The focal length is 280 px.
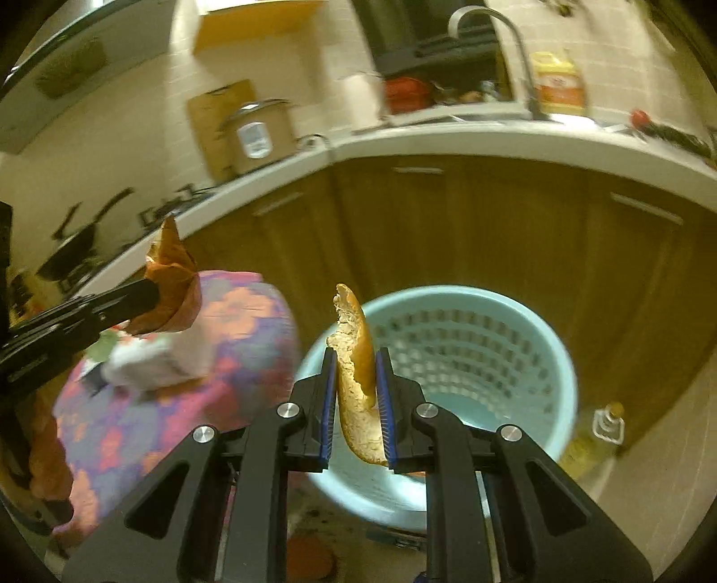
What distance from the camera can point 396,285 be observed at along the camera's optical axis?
3.095 ft

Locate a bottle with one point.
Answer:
[605,426]

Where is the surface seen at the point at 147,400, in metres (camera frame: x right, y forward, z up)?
(-0.238, 0.227, -0.123)

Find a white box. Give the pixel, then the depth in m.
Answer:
[153,363], 0.201 m

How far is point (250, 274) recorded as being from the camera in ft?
1.595

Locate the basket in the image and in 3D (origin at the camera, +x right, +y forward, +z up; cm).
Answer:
(471, 354), at (15.4, 34.9, -8.6)

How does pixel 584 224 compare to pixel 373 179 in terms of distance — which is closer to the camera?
pixel 584 224

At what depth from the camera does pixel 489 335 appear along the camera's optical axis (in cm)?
31.1

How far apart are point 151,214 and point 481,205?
0.974 meters

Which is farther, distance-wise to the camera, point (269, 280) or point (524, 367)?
point (269, 280)

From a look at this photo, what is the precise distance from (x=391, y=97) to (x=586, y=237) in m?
1.081

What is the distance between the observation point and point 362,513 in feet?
0.486

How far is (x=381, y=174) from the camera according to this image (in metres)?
0.687

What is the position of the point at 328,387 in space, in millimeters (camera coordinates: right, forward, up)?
(-10, 91, -33)

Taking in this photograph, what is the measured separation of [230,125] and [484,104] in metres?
0.939

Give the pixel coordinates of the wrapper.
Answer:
(173, 287)

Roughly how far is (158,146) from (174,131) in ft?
0.313

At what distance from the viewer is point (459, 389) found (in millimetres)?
389

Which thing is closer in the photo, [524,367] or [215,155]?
[524,367]

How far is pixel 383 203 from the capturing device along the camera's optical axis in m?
0.753

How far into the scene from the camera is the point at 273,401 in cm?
25.4
